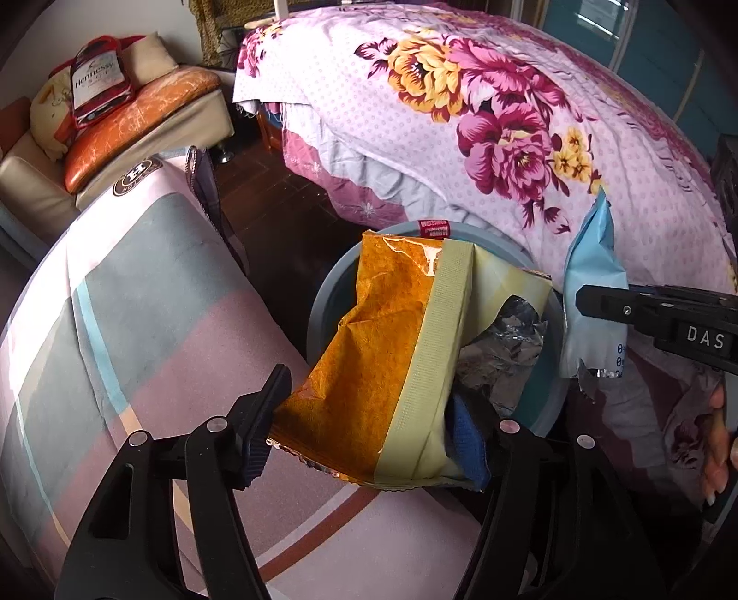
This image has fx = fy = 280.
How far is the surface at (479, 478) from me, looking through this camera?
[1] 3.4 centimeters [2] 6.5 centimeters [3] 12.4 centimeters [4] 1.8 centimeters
2

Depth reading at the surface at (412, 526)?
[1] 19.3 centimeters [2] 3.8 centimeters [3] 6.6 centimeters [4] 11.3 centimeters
4

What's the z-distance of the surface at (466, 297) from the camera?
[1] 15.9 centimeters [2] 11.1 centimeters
2

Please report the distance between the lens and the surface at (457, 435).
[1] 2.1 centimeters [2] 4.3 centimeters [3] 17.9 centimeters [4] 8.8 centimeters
4

